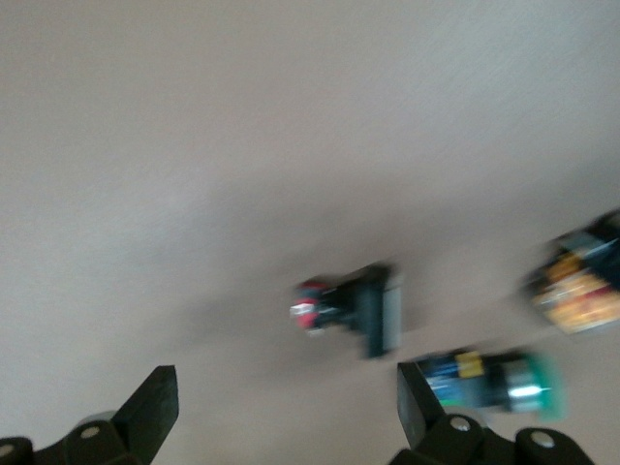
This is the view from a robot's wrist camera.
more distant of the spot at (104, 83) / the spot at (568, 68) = the spot at (104, 83)
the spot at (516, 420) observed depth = 10 inches
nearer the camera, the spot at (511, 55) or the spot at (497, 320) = the spot at (511, 55)
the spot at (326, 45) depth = 8 inches
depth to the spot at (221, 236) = 10 inches
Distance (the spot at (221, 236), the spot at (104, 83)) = 5 inches
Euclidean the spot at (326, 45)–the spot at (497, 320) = 8 inches
